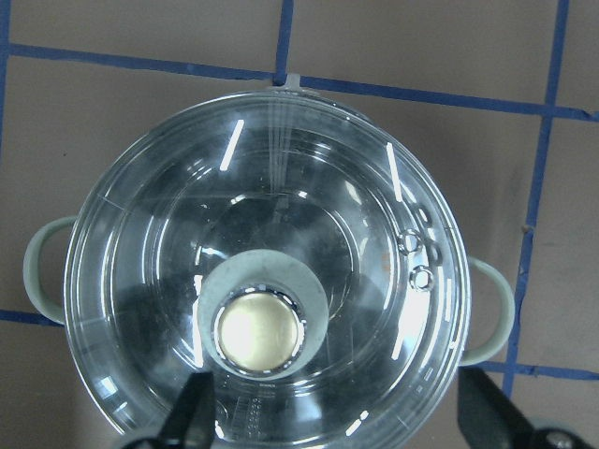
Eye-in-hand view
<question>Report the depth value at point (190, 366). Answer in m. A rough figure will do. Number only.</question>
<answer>0.29</answer>
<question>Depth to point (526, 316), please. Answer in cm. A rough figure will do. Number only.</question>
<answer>40</answer>
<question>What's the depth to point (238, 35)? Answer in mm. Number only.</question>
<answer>378</answer>
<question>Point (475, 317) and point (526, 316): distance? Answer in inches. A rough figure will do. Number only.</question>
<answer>2</answer>
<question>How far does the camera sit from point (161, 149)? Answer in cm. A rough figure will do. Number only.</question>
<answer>26</answer>
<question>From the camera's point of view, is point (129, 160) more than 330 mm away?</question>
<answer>No</answer>
